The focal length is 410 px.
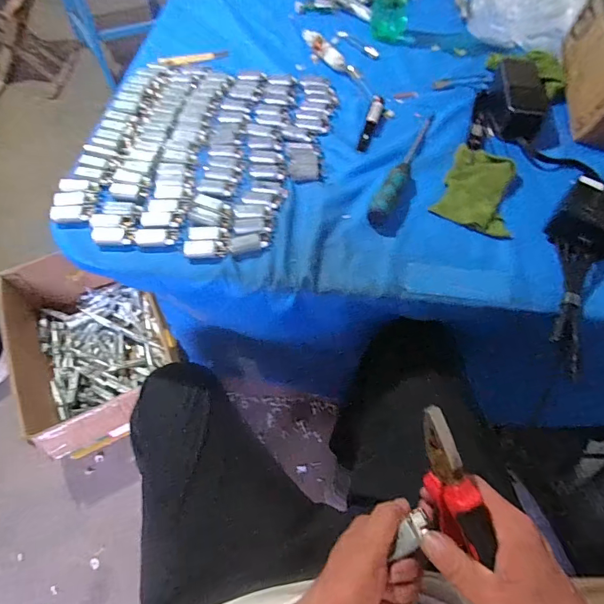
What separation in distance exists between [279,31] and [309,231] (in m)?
0.467

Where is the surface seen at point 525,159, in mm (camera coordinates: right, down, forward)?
(304, -194, 563)

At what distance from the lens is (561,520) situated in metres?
0.857

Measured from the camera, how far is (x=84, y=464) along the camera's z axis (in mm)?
944

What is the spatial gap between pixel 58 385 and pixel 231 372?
463 mm

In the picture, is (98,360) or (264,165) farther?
(98,360)

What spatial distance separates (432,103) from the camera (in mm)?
635

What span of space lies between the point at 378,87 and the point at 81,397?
3.019ft

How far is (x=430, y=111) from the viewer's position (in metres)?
0.625

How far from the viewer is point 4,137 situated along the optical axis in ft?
4.777

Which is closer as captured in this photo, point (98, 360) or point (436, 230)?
point (436, 230)

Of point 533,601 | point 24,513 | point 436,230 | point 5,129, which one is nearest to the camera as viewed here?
point 533,601

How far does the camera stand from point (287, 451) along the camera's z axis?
0.980 meters

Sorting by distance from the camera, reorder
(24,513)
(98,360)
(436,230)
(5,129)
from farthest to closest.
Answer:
(5,129), (98,360), (24,513), (436,230)

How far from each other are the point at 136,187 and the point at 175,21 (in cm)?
41.3

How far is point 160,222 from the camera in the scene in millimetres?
487

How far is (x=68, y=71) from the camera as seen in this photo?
1645 mm

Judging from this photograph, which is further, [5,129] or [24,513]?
[5,129]

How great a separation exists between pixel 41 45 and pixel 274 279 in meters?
1.741

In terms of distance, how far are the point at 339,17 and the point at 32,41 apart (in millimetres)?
1430

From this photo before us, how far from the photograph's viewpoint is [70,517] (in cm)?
89.4

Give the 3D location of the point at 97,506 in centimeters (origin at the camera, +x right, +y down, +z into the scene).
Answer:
(-45.5, 45.5, 92.0)

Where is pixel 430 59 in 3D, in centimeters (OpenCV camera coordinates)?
(21.7, -40.8, 69.6)
